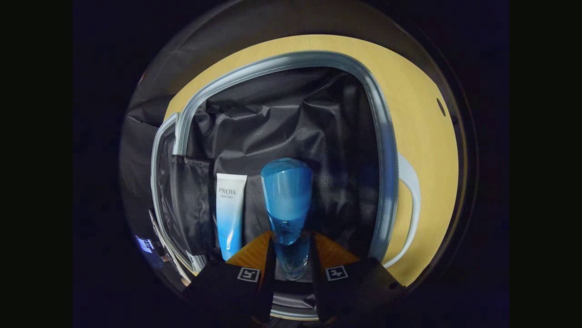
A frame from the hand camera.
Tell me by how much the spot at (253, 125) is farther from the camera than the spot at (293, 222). 0.068 m.
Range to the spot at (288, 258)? 0.126 m.
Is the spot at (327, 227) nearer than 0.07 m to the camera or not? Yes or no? No.
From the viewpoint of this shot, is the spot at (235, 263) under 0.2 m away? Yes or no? Yes.
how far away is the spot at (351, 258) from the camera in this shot 0.087 m.
